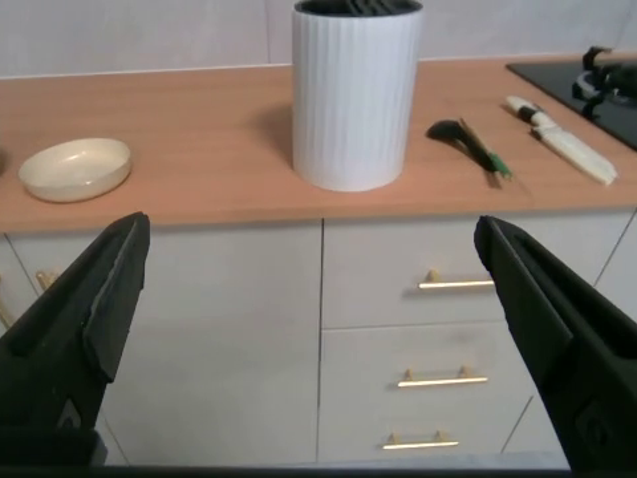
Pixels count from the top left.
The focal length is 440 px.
| larger camera distance the point at <538, 32> or the drawers near <443, 332> | point at <538, 32> |
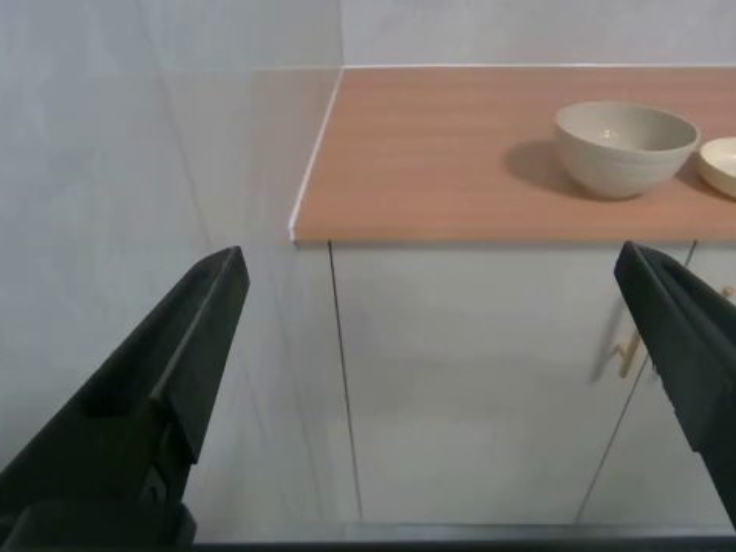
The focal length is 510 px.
| larger camera distance the point at <379, 531> or the cabinet doors near <523, 385> | point at <379, 531> |
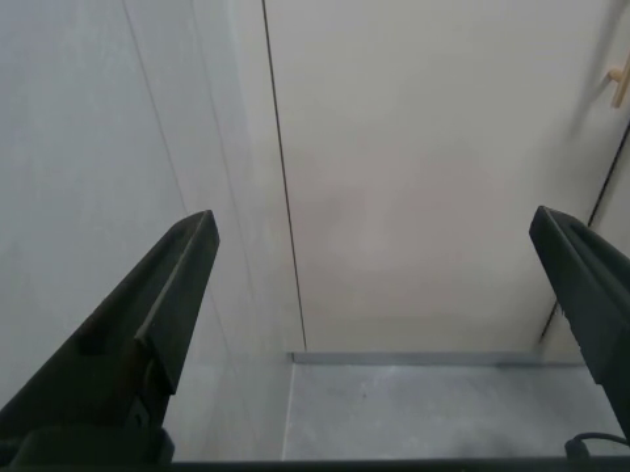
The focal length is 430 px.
| larger camera distance the point at <314, 180> or the point at <507, 346> | point at <507, 346> |
